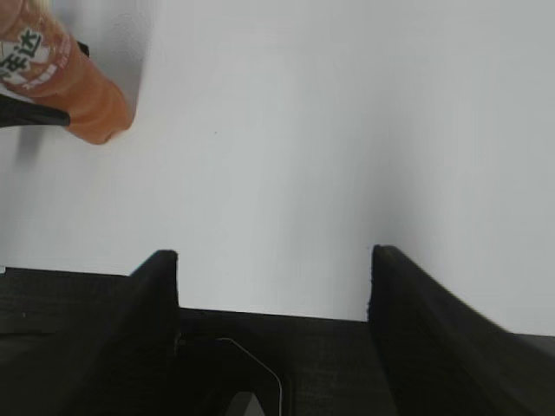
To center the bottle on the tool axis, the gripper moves 15.3 cm to the left and 2.9 cm up.
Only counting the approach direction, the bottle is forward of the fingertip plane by 20.7 cm.
